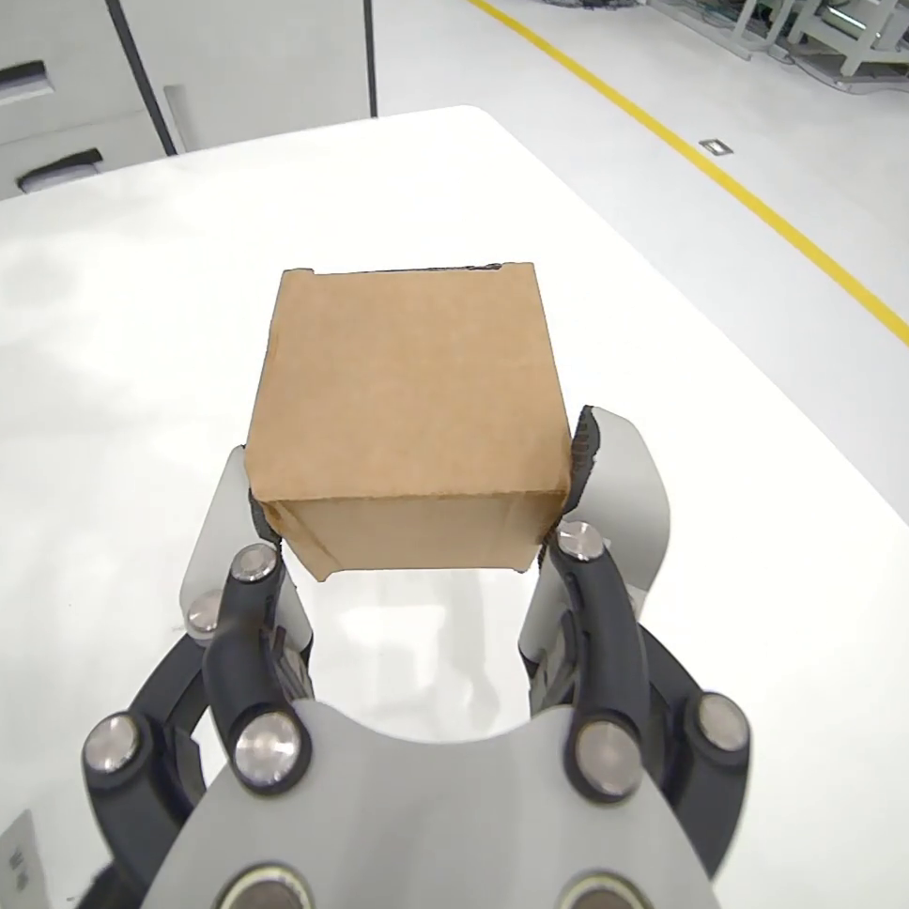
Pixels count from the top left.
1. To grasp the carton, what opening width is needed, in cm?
Looks like 7.3 cm.
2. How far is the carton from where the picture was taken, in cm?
Estimated at 10.6 cm.
